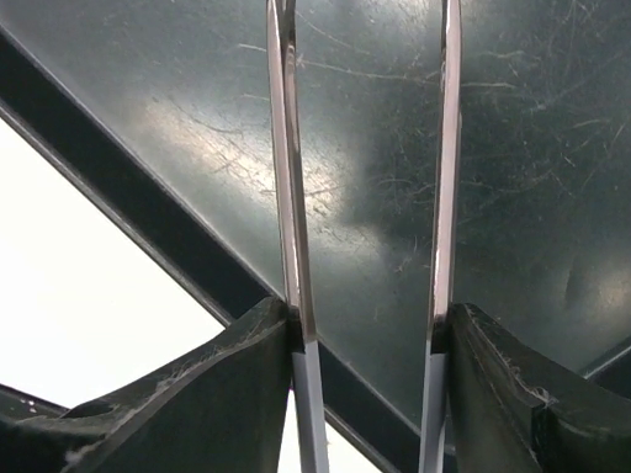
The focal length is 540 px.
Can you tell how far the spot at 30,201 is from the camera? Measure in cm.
26.1 centimetres
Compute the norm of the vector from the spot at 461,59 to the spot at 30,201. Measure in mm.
203 millimetres
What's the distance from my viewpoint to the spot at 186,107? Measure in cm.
23.2 centimetres
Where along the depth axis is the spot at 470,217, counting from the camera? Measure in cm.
22.4 centimetres
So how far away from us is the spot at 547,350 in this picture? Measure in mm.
236 millimetres
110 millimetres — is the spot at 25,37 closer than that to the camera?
Nope
